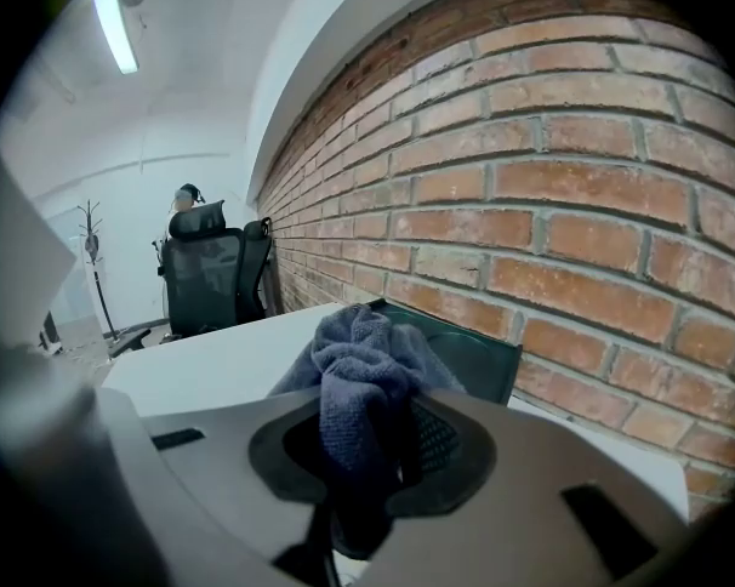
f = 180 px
> Could you estimate how far the cloth seen at (x=358, y=375) is from the camera?
7.9 cm
> Could you estimate how far pixel (x=250, y=298) is from the camera?
114.3 cm
> Could you estimate how far pixel (x=388, y=353) is from the camera?
9.6 cm
